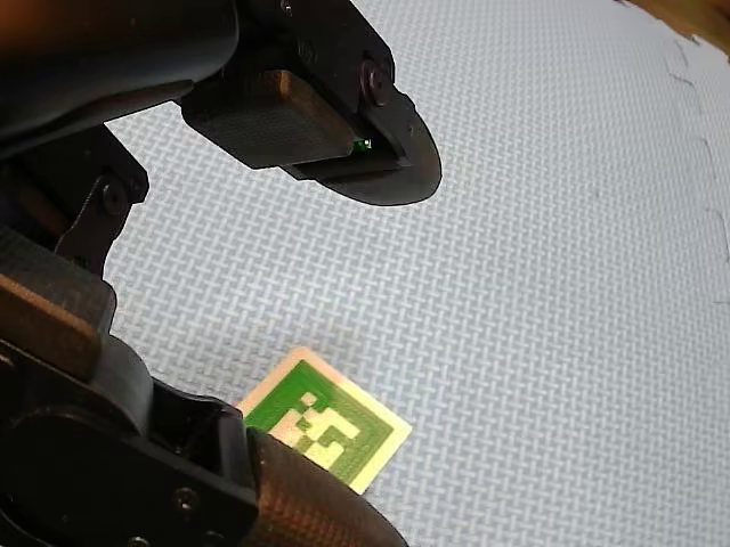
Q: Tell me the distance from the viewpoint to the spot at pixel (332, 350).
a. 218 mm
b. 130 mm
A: a
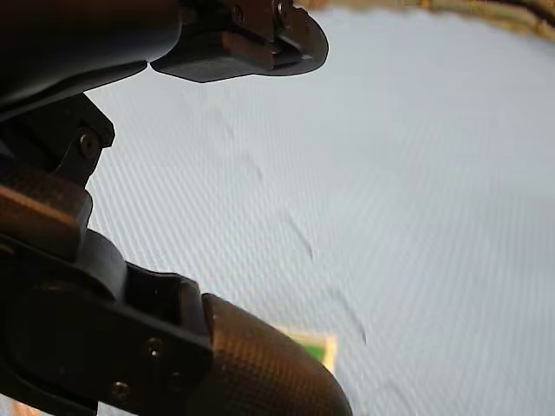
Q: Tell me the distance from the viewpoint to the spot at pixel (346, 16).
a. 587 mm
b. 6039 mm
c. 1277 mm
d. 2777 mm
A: a
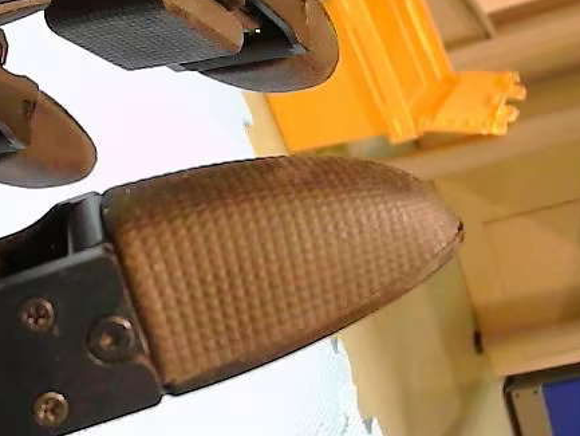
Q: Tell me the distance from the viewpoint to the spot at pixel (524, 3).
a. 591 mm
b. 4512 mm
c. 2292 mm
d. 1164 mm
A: c
